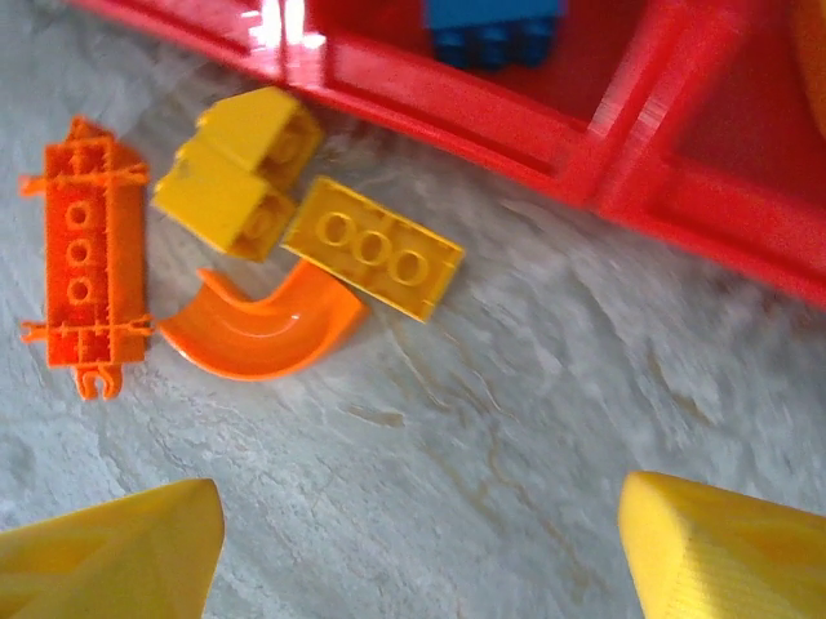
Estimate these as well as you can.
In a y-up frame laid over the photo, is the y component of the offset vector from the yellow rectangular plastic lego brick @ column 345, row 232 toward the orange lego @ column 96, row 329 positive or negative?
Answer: negative
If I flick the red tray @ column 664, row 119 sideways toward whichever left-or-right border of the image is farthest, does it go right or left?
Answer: left
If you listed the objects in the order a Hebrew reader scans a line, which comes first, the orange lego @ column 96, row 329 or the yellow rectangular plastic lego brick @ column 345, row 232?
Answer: the yellow rectangular plastic lego brick
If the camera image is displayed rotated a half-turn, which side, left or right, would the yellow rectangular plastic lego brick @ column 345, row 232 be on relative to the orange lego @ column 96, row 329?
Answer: left
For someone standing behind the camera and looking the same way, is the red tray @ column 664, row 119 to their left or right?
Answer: right
